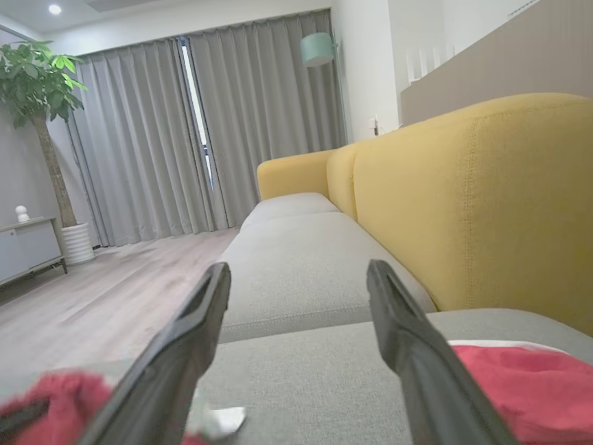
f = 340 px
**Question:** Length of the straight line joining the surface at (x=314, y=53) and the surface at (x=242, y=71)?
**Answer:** 92.4cm.

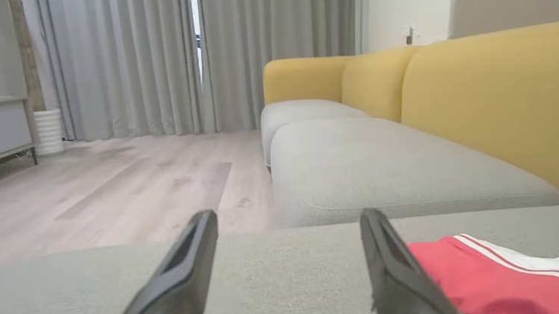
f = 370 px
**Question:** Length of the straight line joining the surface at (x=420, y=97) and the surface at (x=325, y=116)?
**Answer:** 47.0cm.

